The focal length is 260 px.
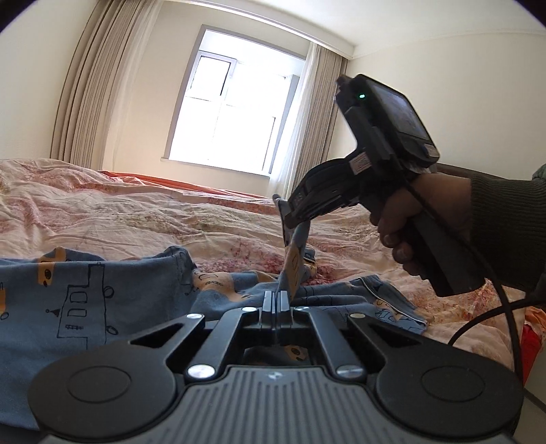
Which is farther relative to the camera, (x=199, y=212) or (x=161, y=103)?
(x=161, y=103)

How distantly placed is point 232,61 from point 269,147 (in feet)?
4.577

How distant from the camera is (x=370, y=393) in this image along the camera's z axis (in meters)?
0.050

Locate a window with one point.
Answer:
[225,113]

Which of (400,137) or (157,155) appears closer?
(400,137)

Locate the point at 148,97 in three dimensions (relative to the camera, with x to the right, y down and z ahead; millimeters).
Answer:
(-1320, -1457, 2105)

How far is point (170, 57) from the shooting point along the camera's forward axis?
6.664 feet

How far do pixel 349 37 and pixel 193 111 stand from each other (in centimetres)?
219.7

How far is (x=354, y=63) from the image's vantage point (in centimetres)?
247.3

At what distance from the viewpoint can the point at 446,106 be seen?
55.82 inches

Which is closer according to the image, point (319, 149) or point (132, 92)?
point (132, 92)

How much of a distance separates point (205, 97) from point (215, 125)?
1.427ft

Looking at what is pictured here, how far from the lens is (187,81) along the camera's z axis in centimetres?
222.1

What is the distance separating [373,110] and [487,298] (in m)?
0.379

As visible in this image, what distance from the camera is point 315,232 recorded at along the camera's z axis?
565 millimetres

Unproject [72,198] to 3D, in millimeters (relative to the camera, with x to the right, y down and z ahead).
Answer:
(-392, -74, 369)

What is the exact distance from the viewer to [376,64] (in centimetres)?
212.4

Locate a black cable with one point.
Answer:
(504, 301)

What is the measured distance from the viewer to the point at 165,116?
2.262 metres
